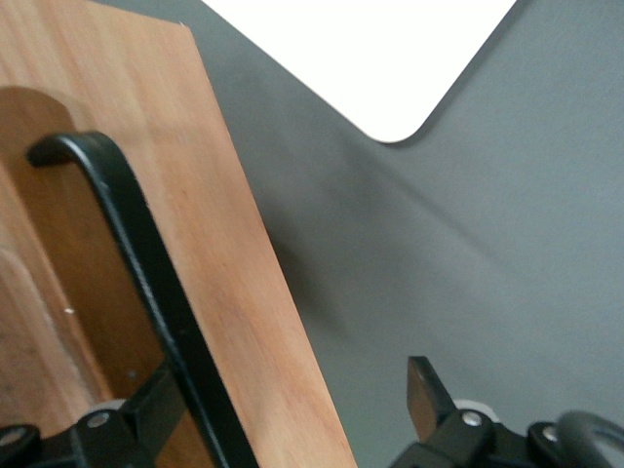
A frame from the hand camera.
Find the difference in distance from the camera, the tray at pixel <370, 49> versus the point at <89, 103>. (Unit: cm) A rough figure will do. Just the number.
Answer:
17
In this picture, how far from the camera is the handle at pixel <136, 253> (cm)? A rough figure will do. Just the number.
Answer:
12
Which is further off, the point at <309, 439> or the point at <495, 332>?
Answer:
point at <495, 332>
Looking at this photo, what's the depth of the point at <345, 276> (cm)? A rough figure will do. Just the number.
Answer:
41
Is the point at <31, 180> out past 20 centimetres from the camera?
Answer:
no
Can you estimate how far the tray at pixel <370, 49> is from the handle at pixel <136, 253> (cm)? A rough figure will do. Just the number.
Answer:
28
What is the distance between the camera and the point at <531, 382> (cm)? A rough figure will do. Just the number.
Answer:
35
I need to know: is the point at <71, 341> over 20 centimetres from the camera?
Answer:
no
